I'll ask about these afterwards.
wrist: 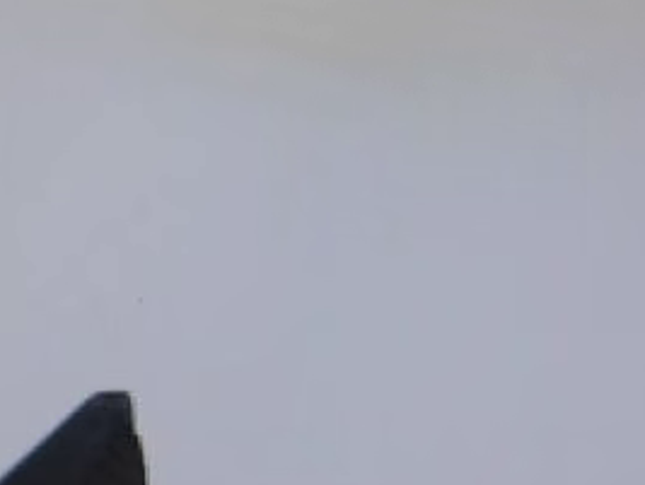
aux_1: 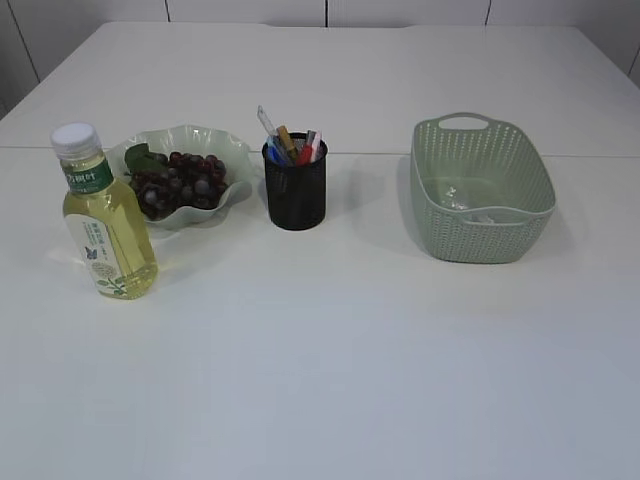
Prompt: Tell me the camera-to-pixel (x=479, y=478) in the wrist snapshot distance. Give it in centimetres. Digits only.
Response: 35.9

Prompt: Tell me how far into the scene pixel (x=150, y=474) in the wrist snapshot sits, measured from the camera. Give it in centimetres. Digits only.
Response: 36.1

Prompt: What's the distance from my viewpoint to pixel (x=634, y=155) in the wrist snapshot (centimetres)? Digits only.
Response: 42.9

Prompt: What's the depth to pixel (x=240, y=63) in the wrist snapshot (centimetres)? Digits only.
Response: 45.2

